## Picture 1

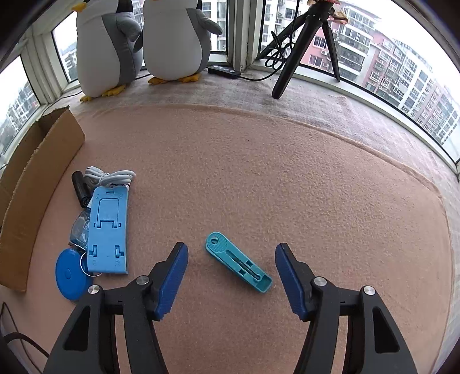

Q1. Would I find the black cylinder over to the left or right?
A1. left

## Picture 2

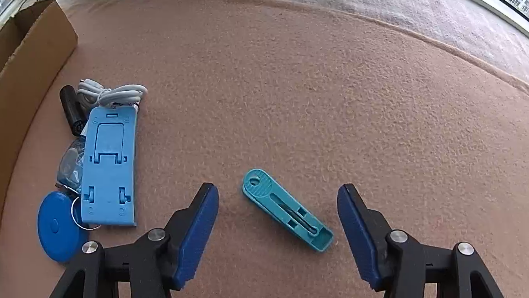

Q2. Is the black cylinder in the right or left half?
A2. left

